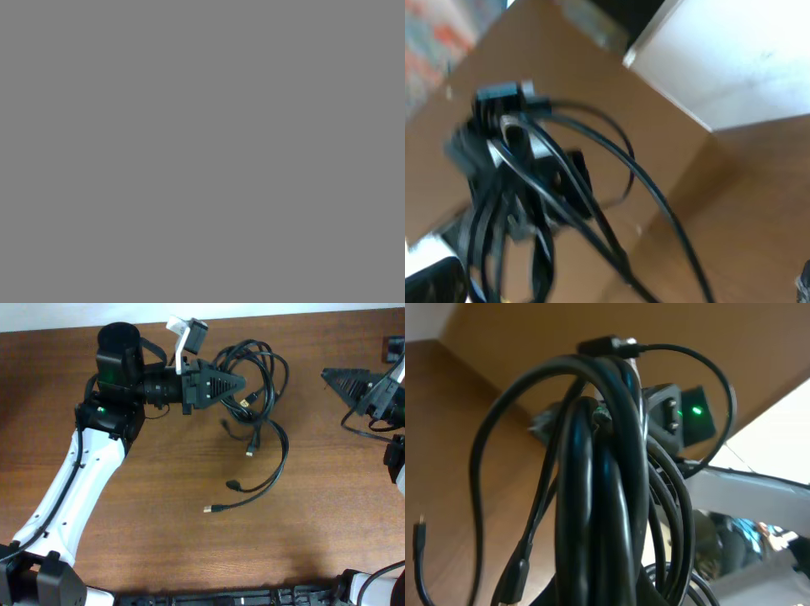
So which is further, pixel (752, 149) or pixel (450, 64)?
pixel (450, 64)
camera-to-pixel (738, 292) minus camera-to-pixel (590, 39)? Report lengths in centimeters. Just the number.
-56.2
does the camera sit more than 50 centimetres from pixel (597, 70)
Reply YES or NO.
YES
